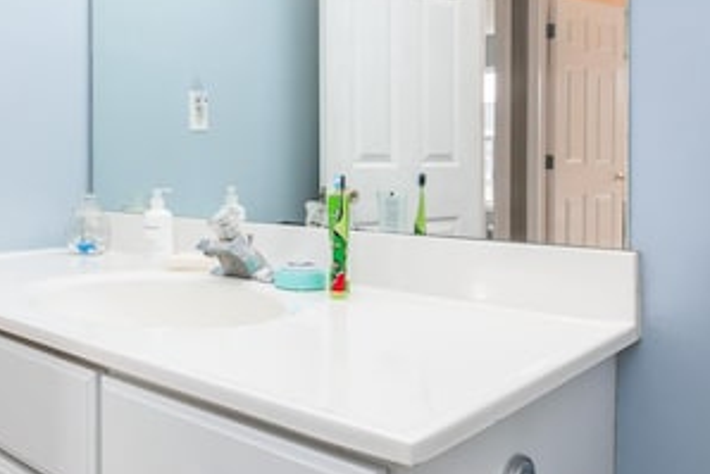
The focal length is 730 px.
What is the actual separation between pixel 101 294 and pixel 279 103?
1.73 ft

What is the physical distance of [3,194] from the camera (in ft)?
5.08

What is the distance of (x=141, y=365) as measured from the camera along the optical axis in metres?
0.80

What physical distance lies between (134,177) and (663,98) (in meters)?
1.15

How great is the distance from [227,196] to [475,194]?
1.88 ft

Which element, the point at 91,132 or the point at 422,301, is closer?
the point at 422,301

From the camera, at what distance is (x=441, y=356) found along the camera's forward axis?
89 cm

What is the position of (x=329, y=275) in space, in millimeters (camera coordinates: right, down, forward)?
(-50, 63, 1283)

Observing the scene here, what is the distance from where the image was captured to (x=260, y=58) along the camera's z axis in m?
1.52

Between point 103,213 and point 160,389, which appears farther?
point 103,213

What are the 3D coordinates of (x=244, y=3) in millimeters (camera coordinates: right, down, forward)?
(-244, -512, 1541)

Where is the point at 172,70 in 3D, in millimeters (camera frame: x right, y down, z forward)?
(-437, -399, 1667)

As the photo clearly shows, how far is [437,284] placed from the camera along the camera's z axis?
1255 mm

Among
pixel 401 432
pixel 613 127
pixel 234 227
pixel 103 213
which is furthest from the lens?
pixel 103 213

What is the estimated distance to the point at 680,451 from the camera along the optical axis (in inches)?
42.9

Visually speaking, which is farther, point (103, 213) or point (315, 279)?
point (103, 213)

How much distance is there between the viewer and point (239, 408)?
2.35ft

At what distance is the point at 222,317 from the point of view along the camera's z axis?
131 centimetres

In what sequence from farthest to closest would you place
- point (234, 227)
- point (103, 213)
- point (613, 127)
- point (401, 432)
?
point (103, 213), point (234, 227), point (613, 127), point (401, 432)

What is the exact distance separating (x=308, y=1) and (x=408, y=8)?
25cm

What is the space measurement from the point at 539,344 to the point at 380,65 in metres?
0.60

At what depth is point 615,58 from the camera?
109cm

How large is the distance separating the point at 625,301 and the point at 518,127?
30cm
